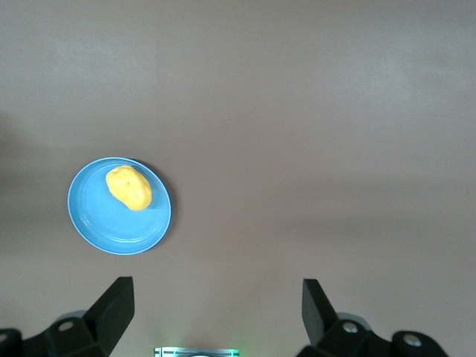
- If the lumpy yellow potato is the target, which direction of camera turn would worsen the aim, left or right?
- Right
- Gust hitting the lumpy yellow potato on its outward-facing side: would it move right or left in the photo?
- Right
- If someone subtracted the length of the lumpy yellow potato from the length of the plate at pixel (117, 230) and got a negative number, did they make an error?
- Yes
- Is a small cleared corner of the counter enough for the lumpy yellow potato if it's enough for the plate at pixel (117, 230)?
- Yes
